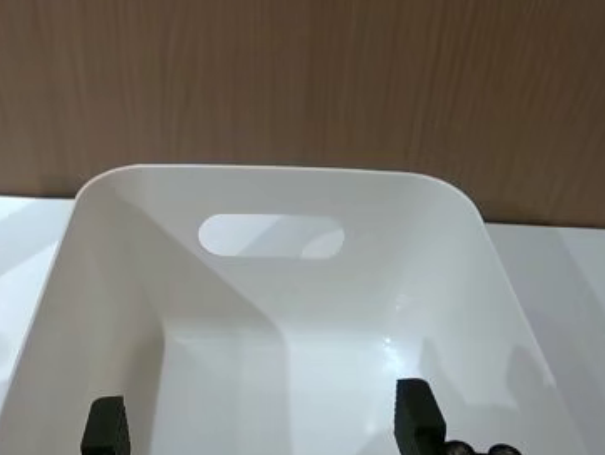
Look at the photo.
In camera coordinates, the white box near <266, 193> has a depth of 341mm.
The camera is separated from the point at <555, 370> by 406mm.
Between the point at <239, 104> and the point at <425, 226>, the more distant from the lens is the point at <239, 104>.
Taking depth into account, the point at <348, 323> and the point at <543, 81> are 198mm apart.
